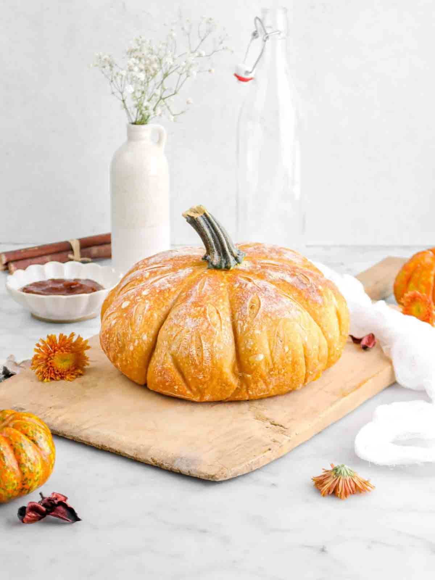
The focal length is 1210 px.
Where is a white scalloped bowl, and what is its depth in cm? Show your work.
Position in the image: (62, 302)
Endpoints: (8, 291), (118, 281)
Span in pixels = sqrt((118 - 8)^2 + (291 - 281)^2) = 110 px
Actual span: about 12.3 cm
Depth = focal length * actual span / span in pixels = 1210 * 12.3 / 110 = 135.3 cm
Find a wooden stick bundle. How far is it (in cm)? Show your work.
Position in the image: (61, 257)
Endpoints: (7, 265), (110, 249)
Span in pixels = sqrt((110 - 7)^2 + (265 - 249)^2) = 104 px
Actual span: about 13.2 cm
Depth = focal length * actual span / span in pixels = 1210 * 13.2 / 104 = 153.6 cm
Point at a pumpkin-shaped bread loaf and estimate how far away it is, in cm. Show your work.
Position in the image: (223, 319)
Endpoints: (101, 319), (348, 319)
Span in pixels = 348 - 101 = 247 px
Actual span: about 22.9 cm
Depth = focal length * actual span / span in pixels = 1210 * 22.9 / 247 = 112.2 cm
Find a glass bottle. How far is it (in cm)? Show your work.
Position in the image: (269, 145)
Endpoints: (269, 10), (269, 243)
Span in pixels = 243 - 10 = 233 px
Actual span: about 28.0 cm
Depth = focal length * actual span / span in pixels = 1210 * 28.0 / 233 = 145.4 cm
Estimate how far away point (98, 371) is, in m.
1.172
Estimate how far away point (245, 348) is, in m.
1.098
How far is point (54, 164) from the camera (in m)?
1.679
